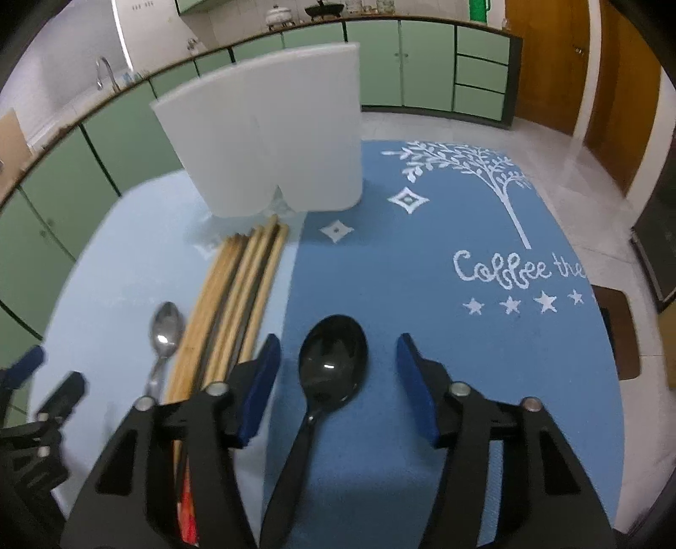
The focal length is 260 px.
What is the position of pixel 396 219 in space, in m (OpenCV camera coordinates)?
(0.042, -0.042, 0.185)

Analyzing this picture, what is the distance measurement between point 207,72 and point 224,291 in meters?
2.007

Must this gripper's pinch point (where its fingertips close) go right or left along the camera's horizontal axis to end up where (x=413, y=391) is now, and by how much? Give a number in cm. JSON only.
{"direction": "right", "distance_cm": 2.8}

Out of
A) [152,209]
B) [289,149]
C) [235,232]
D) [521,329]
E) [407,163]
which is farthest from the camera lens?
[152,209]

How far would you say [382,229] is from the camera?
181 millimetres

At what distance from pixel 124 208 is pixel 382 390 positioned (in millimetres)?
413

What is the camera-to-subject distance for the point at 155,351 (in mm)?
138

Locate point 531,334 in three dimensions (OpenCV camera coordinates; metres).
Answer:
(0.115, 0.035, 0.120)

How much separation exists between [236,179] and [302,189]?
0.053 meters

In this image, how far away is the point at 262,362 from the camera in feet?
0.315

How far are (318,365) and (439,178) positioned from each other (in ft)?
0.630

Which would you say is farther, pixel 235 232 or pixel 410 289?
pixel 235 232

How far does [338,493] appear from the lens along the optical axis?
0.291ft

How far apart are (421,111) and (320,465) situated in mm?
2012

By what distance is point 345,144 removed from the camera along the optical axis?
15.3 centimetres

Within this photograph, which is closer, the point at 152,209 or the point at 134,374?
the point at 134,374

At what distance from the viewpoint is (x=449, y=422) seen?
65mm

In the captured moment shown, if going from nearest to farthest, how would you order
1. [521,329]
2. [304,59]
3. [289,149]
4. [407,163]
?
1. [304,59]
2. [521,329]
3. [289,149]
4. [407,163]

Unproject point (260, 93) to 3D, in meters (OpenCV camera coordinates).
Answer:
(-0.046, -0.107, 0.119)

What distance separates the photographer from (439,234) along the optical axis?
0.172 m

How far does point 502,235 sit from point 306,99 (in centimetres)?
16.4

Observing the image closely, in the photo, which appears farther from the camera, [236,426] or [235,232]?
[235,232]

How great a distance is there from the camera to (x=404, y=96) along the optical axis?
1477mm

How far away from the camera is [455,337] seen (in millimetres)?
129

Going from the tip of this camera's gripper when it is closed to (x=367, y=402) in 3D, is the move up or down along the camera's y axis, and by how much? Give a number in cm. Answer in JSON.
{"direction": "down", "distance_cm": 2.5}

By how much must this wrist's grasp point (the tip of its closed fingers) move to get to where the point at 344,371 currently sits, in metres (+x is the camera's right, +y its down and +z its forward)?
(0.001, 0.006, -0.019)

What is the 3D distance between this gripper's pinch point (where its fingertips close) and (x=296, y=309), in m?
0.038
